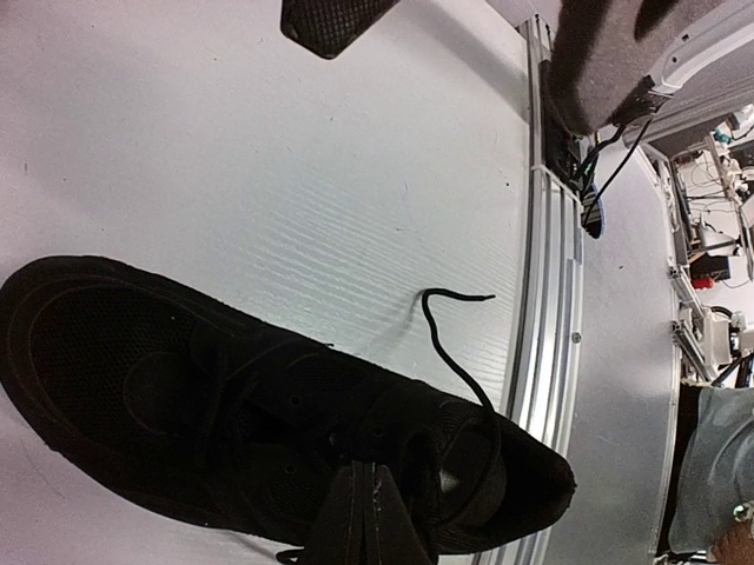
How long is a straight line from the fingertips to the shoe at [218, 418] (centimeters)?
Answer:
5.7 cm
